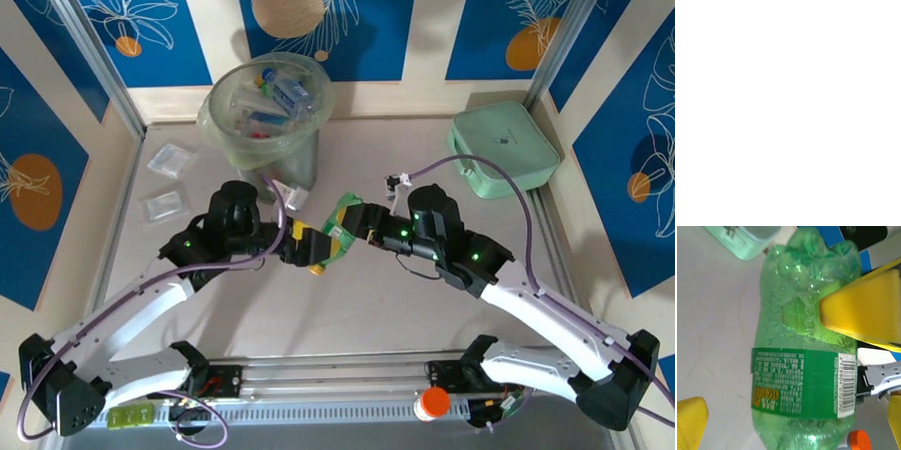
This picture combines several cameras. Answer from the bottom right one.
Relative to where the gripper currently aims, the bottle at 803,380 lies 0.3 cm to the right and 1.7 cm up.
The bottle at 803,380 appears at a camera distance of 8.5 cm.
